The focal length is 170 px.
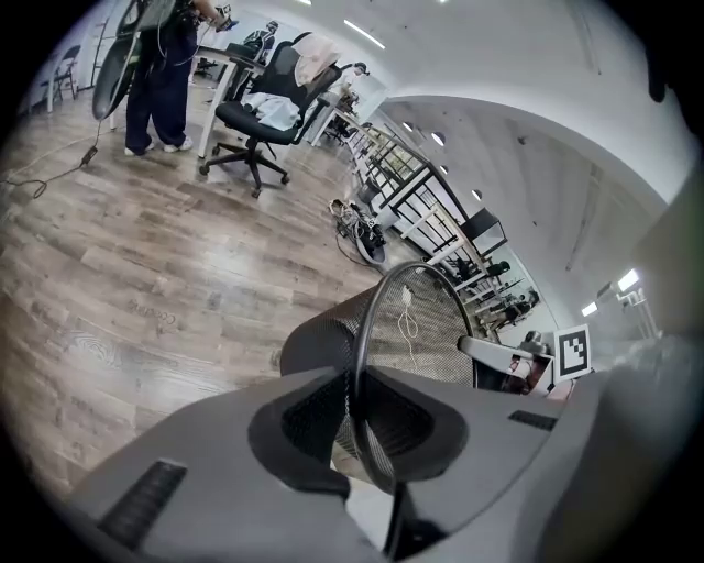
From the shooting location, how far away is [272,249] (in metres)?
0.887

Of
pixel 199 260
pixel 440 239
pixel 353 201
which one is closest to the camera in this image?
pixel 199 260

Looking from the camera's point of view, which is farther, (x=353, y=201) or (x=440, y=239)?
(x=440, y=239)

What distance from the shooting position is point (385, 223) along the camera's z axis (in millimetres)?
2137

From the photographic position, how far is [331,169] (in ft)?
7.420

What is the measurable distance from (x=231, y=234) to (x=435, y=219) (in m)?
2.956

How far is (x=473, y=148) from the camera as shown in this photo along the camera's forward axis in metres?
3.857

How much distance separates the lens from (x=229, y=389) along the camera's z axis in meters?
0.450

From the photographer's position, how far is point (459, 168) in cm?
520.2

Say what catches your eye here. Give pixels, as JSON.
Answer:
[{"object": "mesh wall", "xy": [326, 335]}, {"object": "person", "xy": [153, 67]}]

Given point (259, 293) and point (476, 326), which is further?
point (476, 326)

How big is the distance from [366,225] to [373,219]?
8.6 centimetres

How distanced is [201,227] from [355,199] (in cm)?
192.6

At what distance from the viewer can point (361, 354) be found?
0.101 metres

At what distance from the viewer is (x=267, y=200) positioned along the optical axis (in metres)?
1.056

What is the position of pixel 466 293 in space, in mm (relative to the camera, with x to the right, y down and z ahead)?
(2738, 241, 3522)

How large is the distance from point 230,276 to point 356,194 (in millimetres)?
2209

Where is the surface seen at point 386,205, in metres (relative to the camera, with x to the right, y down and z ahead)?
(0.458, -1.056, 2.096)
